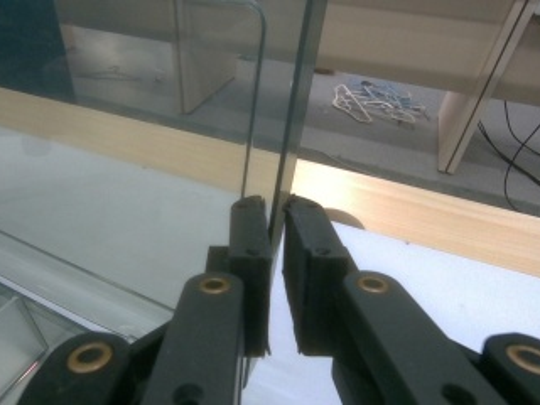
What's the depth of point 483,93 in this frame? 4.3ft.
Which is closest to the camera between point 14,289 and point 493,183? Point 14,289.
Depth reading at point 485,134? 5.7ft.
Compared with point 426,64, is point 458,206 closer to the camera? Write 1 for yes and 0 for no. 1
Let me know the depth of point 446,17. 4.0ft.
